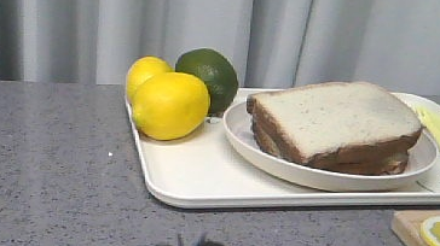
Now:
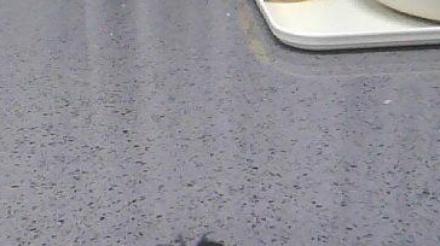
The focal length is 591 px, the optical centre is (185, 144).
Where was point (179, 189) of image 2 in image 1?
out of view
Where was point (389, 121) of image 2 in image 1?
out of view
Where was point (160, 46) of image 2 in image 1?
[42, 194]
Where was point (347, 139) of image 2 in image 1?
out of view
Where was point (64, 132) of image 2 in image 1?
out of view
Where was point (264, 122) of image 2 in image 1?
out of view
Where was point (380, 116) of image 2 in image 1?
out of view
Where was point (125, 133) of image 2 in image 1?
out of view
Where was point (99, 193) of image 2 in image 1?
out of view
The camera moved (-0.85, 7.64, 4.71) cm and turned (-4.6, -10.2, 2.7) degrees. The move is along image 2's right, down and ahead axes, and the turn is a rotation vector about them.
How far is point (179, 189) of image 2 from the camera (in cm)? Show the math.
Same point in image 1: out of view, so can't triangulate
Estimated depth ≈ 26.2 cm
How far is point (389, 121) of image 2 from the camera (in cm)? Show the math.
Same point in image 1: out of view, so can't triangulate
Estimated depth ≈ 30.8 cm
